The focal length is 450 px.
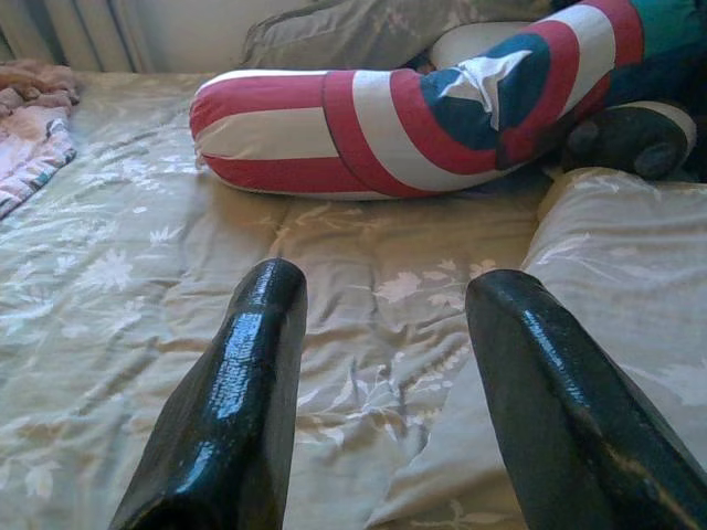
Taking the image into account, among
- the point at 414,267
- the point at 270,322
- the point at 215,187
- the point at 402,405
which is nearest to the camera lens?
the point at 270,322

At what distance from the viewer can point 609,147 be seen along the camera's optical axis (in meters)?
0.66

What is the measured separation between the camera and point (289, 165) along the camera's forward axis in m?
0.70

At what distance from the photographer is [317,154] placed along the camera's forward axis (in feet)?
2.24

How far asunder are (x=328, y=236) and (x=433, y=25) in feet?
2.44

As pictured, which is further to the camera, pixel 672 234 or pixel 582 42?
pixel 582 42

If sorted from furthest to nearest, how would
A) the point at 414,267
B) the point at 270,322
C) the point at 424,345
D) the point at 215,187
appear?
the point at 215,187
the point at 414,267
the point at 424,345
the point at 270,322

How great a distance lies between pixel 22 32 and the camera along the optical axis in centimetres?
124.6

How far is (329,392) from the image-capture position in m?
0.48

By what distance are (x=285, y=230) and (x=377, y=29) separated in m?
0.72

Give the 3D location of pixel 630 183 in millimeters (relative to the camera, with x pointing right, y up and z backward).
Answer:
(393, 118, -634)

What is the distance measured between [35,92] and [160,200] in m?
0.56

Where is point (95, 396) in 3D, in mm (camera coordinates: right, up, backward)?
(-278, -139, -461)

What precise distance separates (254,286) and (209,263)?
1.950ft

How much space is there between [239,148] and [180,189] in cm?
17.6

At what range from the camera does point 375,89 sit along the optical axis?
0.67 metres

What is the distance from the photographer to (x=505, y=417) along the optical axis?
86mm

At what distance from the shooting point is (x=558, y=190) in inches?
27.62

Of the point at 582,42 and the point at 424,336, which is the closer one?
the point at 424,336

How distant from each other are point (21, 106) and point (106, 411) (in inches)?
35.36

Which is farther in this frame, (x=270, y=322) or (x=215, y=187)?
(x=215, y=187)

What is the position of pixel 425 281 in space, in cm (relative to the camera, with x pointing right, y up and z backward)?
(9.6, -2.3, -63.2)

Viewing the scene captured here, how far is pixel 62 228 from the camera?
0.70 metres
